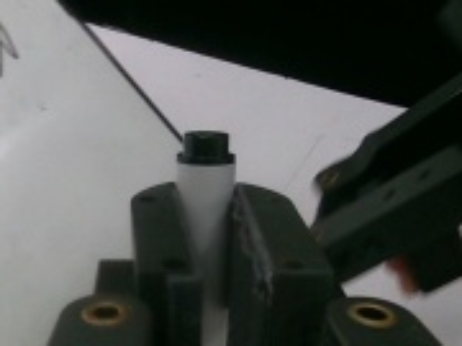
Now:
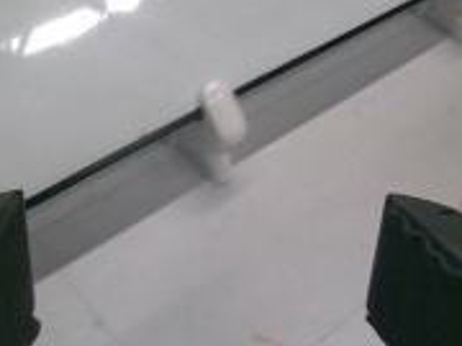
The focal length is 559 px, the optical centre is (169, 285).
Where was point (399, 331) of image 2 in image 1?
on the gripper
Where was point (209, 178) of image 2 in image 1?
out of view
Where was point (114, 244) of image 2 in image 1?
out of view
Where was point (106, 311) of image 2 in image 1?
out of view
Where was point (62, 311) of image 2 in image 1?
out of view
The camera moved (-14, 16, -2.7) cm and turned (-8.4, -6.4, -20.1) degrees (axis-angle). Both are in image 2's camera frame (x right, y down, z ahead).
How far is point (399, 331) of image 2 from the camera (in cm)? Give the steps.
Match in image 1: it moves with the camera, so can't triangulate
Depth by eye ~ 10.4 cm
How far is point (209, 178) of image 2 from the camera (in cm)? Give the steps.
Match in image 1: out of view, so can't triangulate
Depth by eye ~ 22.1 cm
